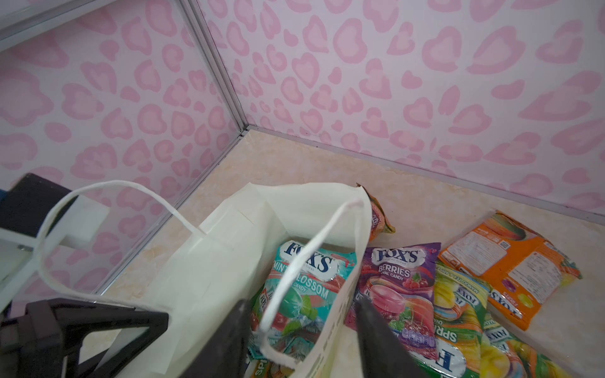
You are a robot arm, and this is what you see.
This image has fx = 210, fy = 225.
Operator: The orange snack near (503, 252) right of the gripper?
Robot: Yes.
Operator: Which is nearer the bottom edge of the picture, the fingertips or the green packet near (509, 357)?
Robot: The green packet near (509, 357).
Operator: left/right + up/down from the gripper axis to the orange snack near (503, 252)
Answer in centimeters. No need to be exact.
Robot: Right by 33 centimeters, down by 15 centimeters.
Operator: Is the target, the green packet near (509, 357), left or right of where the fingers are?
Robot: Right.
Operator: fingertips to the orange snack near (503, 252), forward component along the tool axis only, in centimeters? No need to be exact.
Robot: 21 centimeters.
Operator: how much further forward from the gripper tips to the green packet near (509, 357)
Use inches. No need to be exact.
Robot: 4 inches.
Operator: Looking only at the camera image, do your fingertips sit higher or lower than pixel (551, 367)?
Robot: Higher.
